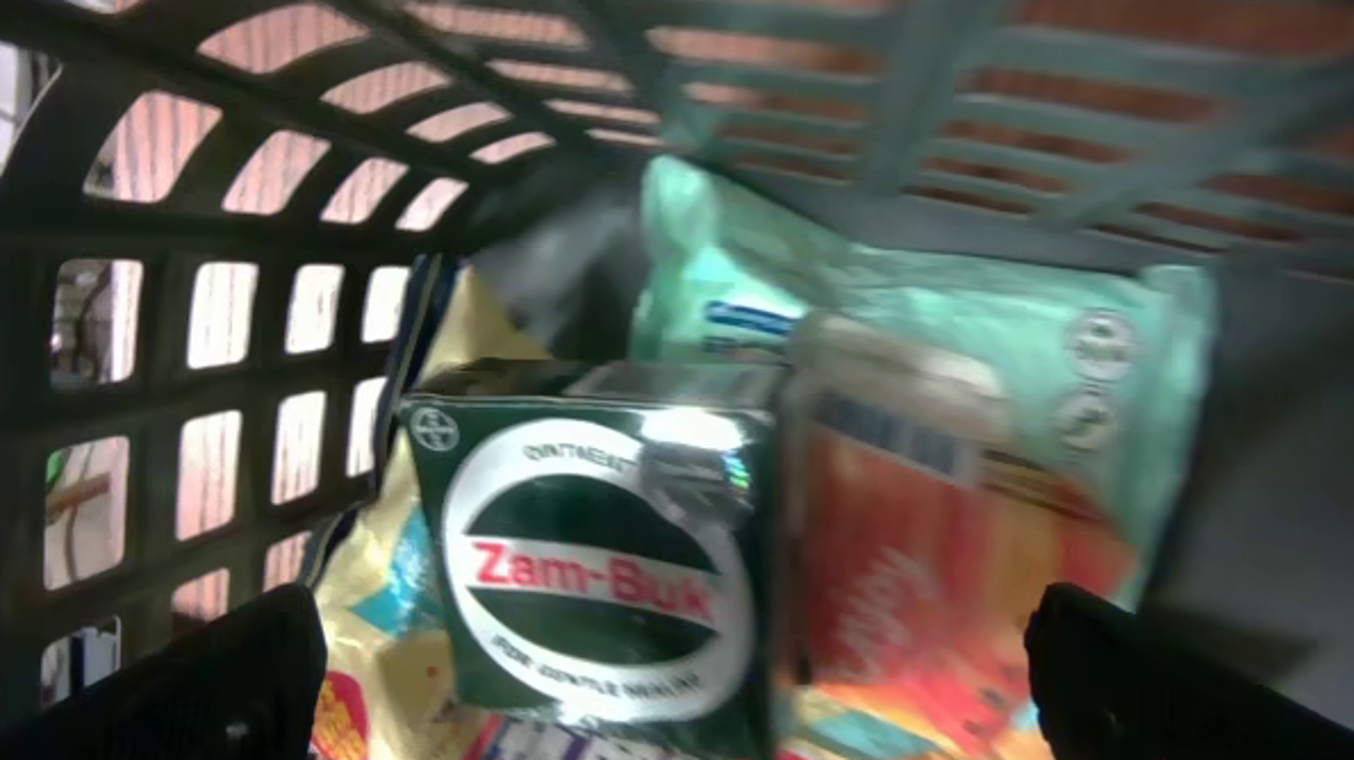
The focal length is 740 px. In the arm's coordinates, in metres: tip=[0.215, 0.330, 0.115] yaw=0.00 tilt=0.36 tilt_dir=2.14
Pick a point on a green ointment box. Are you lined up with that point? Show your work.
Green ointment box: at (599, 465)
Where the gripper would land: (687, 566)
Error right in the image ~ -0.014 m
Error up in the image ~ 0.015 m
Image right, in the arm's axes = (cos(yaw), sin(yaw)) = (cos(0.00), sin(0.00)) = (1.000, 0.000)
Image up, in the arm's axes = (-sin(yaw), cos(yaw)) = (0.000, 1.000)
Move = error right * image right + error up * image up = -0.014 * (1.000, 0.000) + 0.015 * (0.000, 1.000) = (-0.014, 0.015) m
New position = tip + move = (0.215, 0.330) + (-0.014, 0.015) = (0.201, 0.345) m
Distance to move = sqrt((-0.014)**2 + 0.015**2) = 0.021 m
Lined up (within 0.02 m)? 0.021 >= 0.02, so no
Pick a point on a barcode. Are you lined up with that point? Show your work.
Barcode: at (931, 449)
Where the gripper would land: (687, 566)
Error right in the image ~ 0.039 m
Error up in the image ~ 0.014 m
Image right, in the arm's axes = (cos(yaw), sin(yaw)) = (cos(0.00), sin(0.00)) = (1.000, 0.000)
Image up, in the arm's axes = (-sin(yaw), cos(yaw)) = (0.000, 1.000)
Move = error right * image right + error up * image up = 0.039 * (1.000, 0.000) + 0.014 * (0.000, 1.000) = (0.039, 0.014) m
New position = tip + move = (0.215, 0.330) + (0.039, 0.014) = (0.254, 0.344) m
Distance to move = sqrt(0.039**2 + 0.014**2) = 0.041 m
Lined up (within 0.02 m)? 0.041 >= 0.02, so no
